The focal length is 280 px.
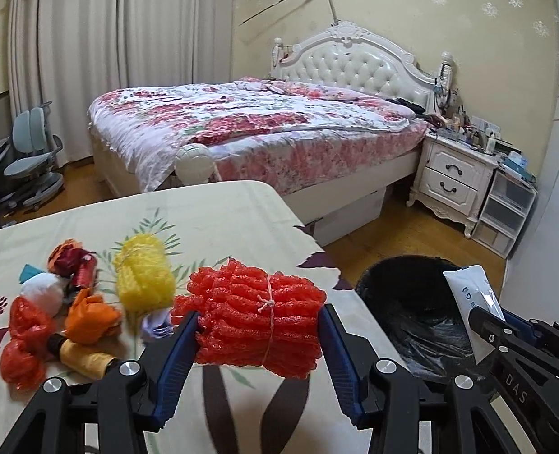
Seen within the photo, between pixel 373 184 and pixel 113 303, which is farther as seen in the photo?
pixel 373 184

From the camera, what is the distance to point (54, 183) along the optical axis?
1.780 m

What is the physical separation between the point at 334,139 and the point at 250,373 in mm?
947

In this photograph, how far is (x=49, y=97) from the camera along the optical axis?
1.722 metres

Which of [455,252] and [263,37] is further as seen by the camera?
[263,37]

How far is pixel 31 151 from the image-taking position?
161.1 centimetres

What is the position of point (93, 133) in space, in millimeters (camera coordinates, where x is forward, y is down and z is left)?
(1502, -670, 1244)

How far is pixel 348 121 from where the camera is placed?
113.5 cm

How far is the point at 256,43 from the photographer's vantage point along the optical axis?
289.4 centimetres

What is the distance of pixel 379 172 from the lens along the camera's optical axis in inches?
54.68

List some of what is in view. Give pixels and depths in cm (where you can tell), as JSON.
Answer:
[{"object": "lilac scrap", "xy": [159, 326], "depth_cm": 19.1}, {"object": "amber bottle", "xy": [85, 355], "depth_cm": 14.7}, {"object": "orange wad", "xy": [91, 313], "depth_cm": 15.7}, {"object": "tabletop", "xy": [247, 213], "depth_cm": 37.6}, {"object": "yellow foam net", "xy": [143, 281]}, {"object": "white wad", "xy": [42, 297], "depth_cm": 17.2}]

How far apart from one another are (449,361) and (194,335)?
1.398ft

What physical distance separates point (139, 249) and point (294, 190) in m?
0.777

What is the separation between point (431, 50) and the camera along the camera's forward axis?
1645mm

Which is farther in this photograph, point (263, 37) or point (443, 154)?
point (263, 37)

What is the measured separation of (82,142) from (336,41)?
2685 mm

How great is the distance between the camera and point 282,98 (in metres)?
1.460

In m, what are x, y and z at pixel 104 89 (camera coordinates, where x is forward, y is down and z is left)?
(2.120, -1.420, 1.698)
